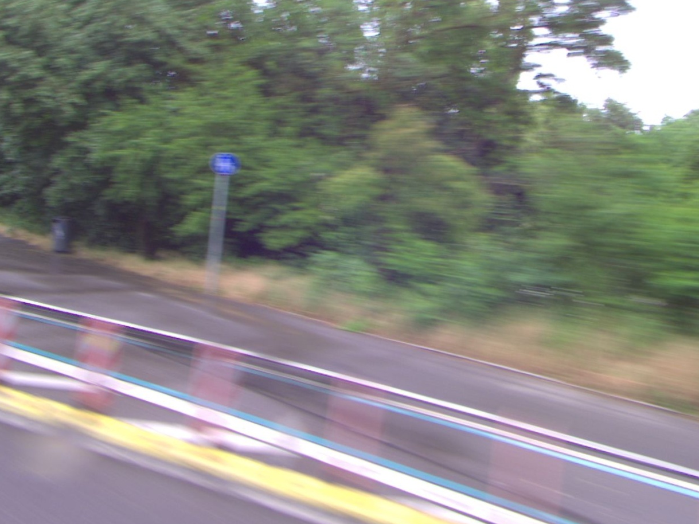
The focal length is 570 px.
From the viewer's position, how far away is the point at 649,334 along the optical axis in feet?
22.8

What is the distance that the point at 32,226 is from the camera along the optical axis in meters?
22.0

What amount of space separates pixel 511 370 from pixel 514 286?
194cm

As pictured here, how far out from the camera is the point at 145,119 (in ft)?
46.0

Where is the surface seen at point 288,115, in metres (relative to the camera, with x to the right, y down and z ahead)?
(-1.51, -3.51, 14.21)

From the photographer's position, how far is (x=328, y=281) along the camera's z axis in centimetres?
1062

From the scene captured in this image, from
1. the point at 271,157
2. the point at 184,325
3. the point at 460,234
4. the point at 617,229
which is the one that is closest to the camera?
the point at 617,229

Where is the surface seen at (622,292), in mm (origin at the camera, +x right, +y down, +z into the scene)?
(4409, 468, 8827)

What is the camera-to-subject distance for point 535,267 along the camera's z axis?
8954mm

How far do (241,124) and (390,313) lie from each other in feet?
18.9

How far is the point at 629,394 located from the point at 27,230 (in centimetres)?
2116

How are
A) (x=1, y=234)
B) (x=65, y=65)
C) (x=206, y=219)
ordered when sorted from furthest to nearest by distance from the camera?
(x=1, y=234) → (x=65, y=65) → (x=206, y=219)

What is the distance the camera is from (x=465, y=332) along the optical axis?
827 centimetres

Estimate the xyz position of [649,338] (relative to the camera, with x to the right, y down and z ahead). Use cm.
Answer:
(379, 93, 689)

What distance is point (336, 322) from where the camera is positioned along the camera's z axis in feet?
32.1

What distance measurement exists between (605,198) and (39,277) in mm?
10309

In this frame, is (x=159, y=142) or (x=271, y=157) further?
(x=159, y=142)

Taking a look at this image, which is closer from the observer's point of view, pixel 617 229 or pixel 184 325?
pixel 617 229

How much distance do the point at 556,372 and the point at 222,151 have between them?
312 inches

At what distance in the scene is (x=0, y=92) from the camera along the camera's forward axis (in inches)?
515

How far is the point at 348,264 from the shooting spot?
413 inches

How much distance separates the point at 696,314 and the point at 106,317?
26.8ft

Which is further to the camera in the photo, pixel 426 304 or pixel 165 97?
pixel 165 97
